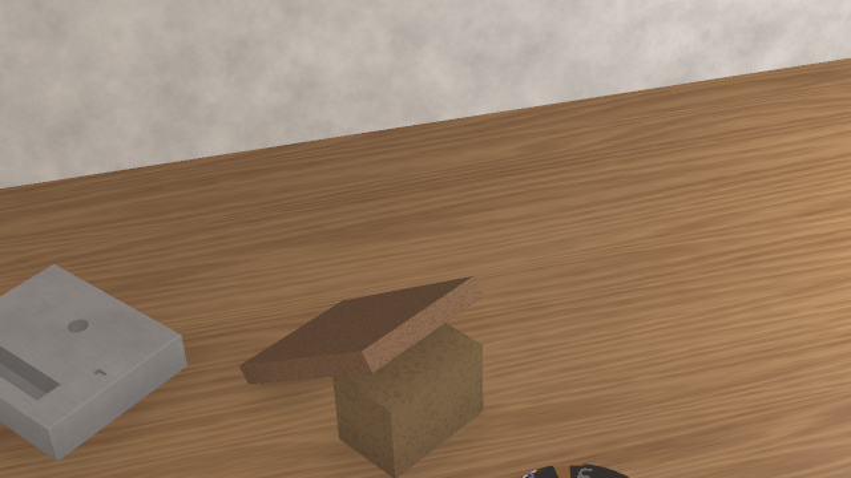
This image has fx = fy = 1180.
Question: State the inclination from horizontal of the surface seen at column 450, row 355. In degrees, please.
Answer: about 0°

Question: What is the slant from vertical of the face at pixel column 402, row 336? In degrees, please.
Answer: about 35°

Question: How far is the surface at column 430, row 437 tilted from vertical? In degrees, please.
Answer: about 0°

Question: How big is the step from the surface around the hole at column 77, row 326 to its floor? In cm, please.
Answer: about 1.0 centimeters

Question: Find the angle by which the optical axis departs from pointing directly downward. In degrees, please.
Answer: about 54°

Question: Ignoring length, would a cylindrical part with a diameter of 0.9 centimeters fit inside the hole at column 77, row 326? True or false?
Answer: true

